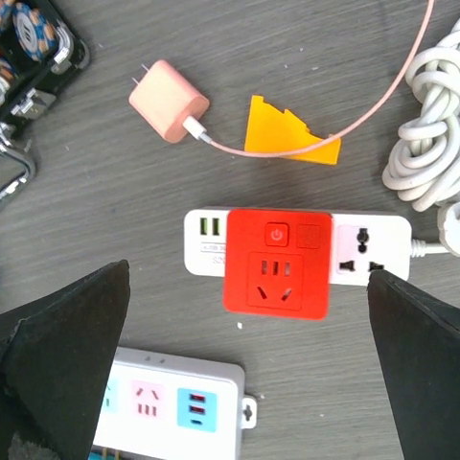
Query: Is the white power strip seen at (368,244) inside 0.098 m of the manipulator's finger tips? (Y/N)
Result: N
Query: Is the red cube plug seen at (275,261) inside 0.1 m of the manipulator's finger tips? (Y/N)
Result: Y
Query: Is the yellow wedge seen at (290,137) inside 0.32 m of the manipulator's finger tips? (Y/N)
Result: Y
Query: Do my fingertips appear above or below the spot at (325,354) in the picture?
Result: above
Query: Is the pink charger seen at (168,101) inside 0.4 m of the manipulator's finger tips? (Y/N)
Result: Y
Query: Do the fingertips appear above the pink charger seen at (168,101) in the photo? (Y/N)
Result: N
